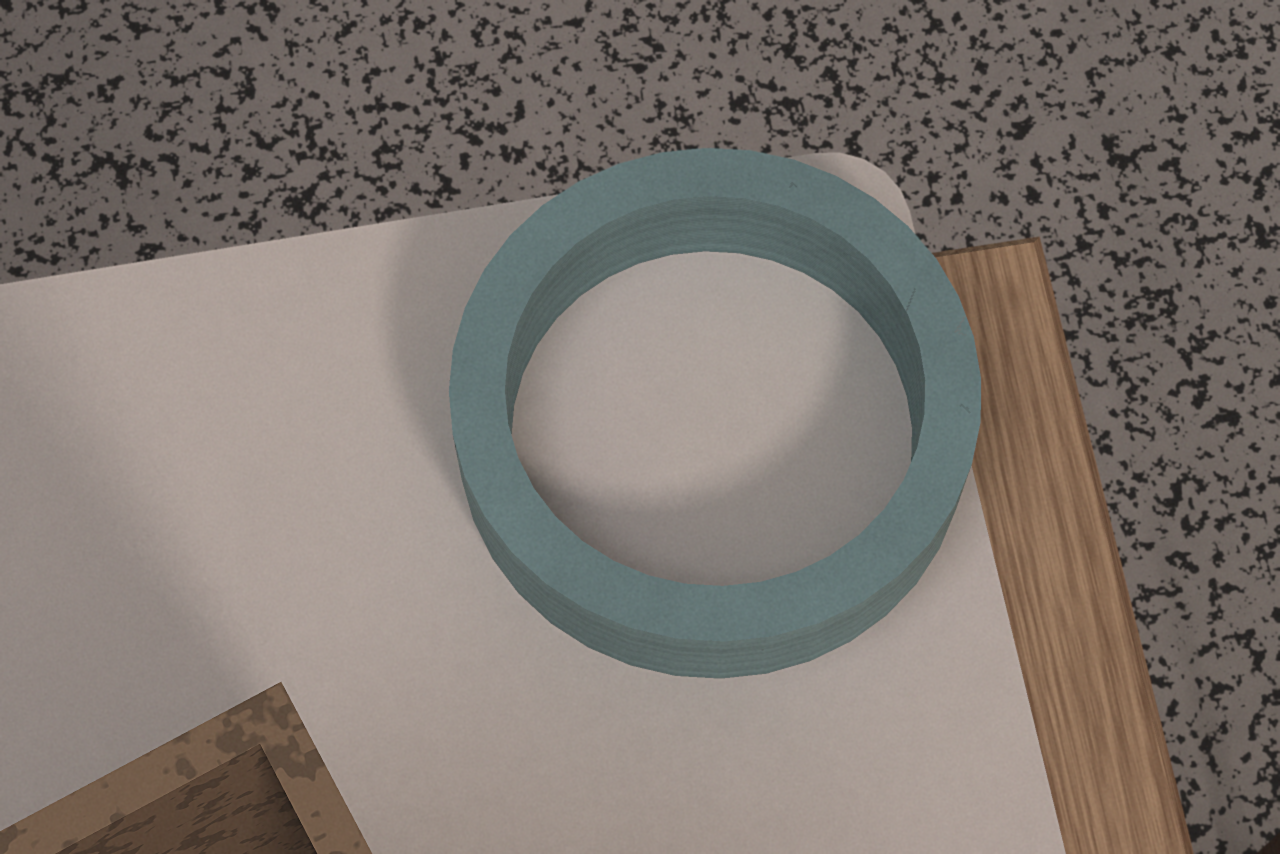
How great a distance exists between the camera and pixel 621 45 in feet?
5.07

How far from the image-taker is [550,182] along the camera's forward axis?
151.2 cm

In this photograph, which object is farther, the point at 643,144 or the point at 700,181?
the point at 643,144

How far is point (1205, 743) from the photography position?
1385 mm

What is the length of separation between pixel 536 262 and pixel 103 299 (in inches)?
3.48

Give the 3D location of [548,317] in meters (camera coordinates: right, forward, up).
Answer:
(-0.017, 0.476, 0.021)

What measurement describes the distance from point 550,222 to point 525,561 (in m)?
0.07

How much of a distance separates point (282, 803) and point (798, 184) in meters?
0.20

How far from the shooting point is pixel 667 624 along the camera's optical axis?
434 mm

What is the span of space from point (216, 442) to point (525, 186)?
104.9 cm

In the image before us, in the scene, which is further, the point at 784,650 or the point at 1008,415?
the point at 1008,415

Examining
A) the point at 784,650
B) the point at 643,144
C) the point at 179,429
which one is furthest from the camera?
the point at 643,144

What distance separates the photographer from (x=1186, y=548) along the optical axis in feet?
4.68

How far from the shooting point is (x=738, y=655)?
0.44 meters

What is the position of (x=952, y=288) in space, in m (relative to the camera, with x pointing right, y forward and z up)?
(0.057, 0.457, 0.025)

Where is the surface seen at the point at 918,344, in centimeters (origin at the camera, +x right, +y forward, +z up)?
(5.1, 45.4, 1.5)

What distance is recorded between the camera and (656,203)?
46.4 cm

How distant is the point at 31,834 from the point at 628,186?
0.22 metres

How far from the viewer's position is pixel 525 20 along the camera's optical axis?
1553 millimetres

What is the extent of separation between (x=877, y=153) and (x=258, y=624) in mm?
1100

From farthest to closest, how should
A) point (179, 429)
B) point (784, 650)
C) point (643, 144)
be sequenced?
point (643, 144)
point (179, 429)
point (784, 650)

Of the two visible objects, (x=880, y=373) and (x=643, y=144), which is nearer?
(x=880, y=373)

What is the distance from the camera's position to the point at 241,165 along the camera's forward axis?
1516 mm
